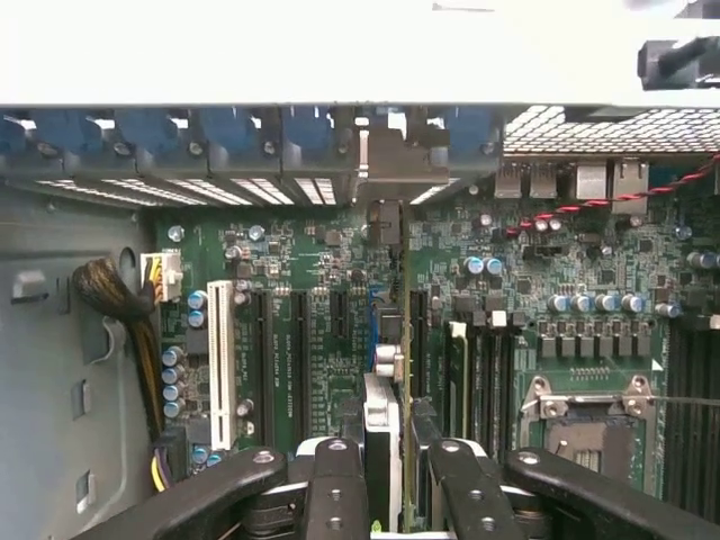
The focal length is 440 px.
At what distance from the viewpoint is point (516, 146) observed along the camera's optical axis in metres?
0.19

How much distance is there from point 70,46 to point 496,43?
79mm

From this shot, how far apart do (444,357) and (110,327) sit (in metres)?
0.16

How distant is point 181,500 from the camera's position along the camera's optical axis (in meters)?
0.08

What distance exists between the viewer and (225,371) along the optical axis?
22.3 cm

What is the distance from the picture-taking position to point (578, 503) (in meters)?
0.09

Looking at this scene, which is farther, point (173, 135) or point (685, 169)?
point (685, 169)

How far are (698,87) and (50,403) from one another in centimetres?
21.0

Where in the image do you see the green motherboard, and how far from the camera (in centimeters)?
[316,282], 23.4 centimeters

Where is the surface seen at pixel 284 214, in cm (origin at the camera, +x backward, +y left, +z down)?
(-23.2, 3.9, -3.2)

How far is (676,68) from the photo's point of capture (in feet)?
0.27

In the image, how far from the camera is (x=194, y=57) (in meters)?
0.08

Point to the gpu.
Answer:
(388, 339)

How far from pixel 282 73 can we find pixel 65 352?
0.481 ft

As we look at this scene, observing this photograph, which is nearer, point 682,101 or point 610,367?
point 682,101

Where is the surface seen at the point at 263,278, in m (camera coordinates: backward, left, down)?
(-0.233, 0.050, 0.001)

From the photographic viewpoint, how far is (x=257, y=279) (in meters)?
0.23

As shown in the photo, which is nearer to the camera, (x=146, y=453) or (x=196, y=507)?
(x=196, y=507)

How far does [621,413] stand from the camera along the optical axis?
0.792ft

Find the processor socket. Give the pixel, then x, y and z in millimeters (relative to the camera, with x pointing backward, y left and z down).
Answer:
[585,417], at (-240, -124, 78)
